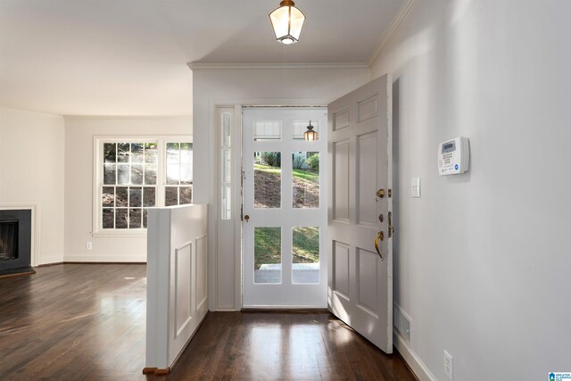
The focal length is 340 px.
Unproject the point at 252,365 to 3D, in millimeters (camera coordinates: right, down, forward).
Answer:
(-229, 1228, 2406)

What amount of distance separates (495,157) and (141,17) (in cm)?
264

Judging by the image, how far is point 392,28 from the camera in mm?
2768

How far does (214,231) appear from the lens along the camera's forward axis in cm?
355

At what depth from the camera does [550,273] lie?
110cm

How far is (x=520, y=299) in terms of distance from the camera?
1248 mm

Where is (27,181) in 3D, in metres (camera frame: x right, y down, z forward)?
(-4.23, -0.15, 5.61)

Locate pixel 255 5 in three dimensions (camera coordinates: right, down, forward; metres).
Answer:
(-0.22, -1.34, 2.48)

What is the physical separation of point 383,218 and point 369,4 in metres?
1.57

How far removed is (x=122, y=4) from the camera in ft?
8.15

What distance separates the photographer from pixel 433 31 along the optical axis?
2.03m

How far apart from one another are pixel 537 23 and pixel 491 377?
1.38m

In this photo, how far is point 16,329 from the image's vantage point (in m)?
3.02

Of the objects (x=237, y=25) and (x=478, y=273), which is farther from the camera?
(x=237, y=25)

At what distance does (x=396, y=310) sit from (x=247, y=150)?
6.94 feet

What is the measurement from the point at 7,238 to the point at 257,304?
4.49m

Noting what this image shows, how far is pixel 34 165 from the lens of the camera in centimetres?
567

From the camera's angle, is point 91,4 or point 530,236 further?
point 91,4

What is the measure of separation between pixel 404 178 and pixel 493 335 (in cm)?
132

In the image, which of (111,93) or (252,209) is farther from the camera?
(111,93)

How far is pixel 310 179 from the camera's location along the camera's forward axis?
12.1ft

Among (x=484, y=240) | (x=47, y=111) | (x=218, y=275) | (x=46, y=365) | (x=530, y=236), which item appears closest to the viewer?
(x=530, y=236)

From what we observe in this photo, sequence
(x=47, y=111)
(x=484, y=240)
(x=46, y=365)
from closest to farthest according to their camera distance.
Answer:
(x=484, y=240) → (x=46, y=365) → (x=47, y=111)
